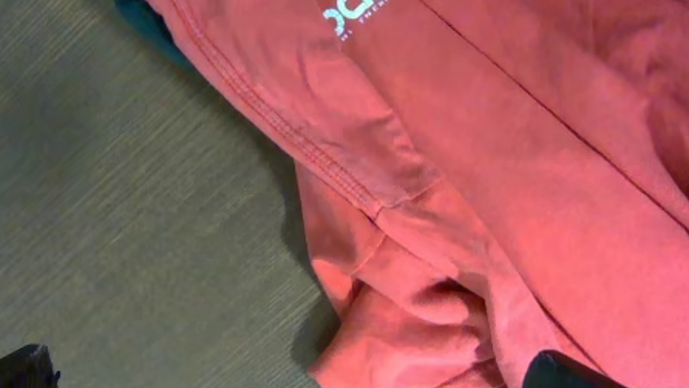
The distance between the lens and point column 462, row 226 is 0.257 m.
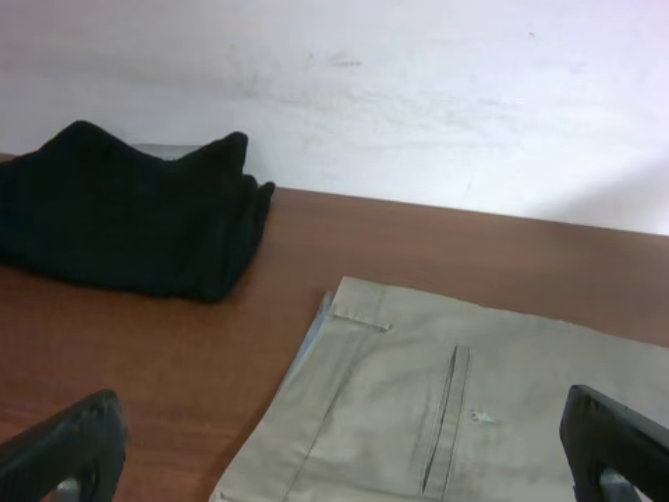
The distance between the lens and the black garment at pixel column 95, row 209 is 0.467 m.
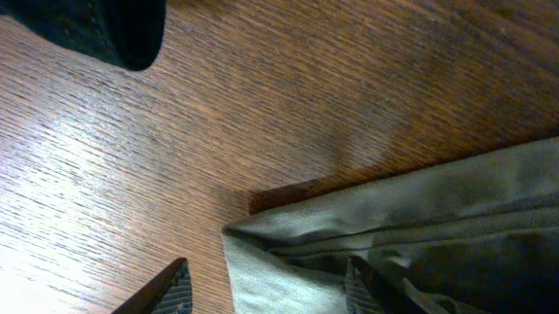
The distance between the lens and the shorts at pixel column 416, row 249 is 0.105 m.
